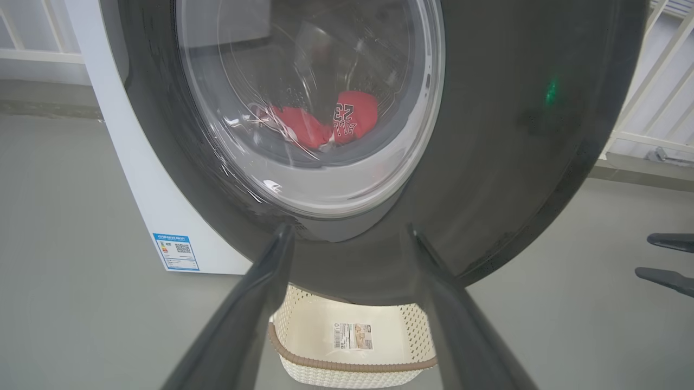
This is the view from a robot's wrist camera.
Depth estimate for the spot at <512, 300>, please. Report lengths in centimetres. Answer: 68.9 centimetres
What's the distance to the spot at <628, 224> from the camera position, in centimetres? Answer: 110.0 centimetres
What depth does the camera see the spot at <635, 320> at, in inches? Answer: 27.0 inches
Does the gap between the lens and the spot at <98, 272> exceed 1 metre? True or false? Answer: false
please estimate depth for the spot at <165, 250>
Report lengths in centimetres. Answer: 54.7 centimetres
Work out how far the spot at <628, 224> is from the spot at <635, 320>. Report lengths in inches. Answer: 25.5 inches
